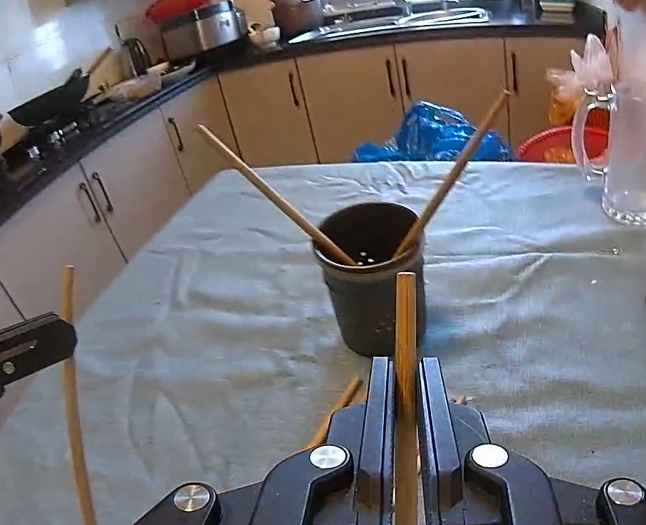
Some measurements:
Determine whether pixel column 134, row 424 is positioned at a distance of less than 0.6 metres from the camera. yes
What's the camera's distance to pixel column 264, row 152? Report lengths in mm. 1765
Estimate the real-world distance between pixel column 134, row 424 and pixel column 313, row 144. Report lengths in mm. 1452
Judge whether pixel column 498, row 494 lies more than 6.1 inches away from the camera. no
